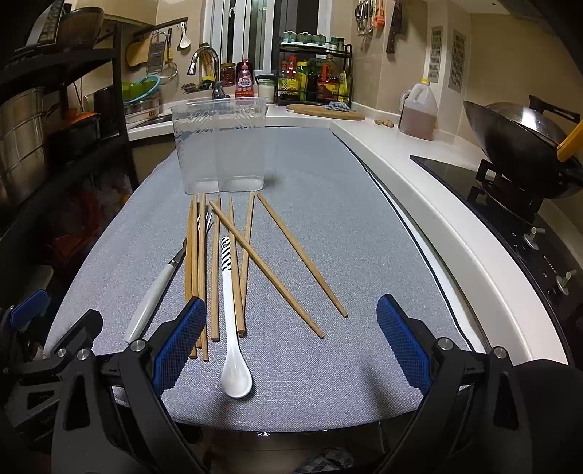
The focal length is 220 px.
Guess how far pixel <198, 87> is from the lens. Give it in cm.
90.9 cm
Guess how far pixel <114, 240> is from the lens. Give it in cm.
25.4 cm
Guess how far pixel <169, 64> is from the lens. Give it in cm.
89.1 cm
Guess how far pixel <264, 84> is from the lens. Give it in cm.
103.0 cm
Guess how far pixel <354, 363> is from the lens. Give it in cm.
15.9 cm
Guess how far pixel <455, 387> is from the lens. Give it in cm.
4.2 cm
